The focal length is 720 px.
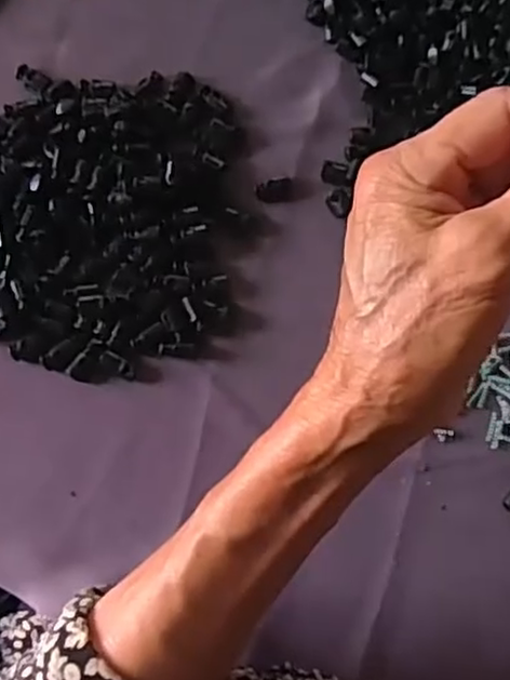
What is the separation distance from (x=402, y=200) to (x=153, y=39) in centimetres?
27.4

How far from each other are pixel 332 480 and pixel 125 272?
8.07 inches

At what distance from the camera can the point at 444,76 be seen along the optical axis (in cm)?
42.1

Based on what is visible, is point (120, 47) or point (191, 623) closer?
point (191, 623)

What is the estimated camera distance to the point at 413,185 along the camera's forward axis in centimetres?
21.5

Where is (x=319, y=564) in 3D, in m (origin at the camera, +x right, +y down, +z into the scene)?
(0.034, 0.119, 0.390)

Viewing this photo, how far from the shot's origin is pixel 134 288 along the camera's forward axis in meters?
0.398

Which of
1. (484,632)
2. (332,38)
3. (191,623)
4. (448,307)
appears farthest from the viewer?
(332,38)

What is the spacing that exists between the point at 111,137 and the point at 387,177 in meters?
0.226

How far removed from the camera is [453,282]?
205 millimetres

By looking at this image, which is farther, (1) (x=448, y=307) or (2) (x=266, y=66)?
(2) (x=266, y=66)

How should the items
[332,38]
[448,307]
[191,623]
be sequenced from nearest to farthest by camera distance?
[448,307]
[191,623]
[332,38]

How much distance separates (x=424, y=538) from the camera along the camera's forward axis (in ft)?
1.294

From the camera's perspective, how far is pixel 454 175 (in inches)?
8.59

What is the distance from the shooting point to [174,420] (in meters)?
0.394

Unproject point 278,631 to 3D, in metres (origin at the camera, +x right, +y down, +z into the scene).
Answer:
(0.012, 0.150, 0.381)

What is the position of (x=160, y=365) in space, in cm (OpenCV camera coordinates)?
(-5.3, 1.4, 39.8)

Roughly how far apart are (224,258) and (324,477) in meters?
0.196

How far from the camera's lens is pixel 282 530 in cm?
24.7

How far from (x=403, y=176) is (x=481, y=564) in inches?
10.03

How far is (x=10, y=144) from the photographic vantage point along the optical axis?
0.403 m

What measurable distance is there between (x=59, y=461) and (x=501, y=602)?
24.6 cm

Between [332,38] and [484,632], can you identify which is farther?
[332,38]
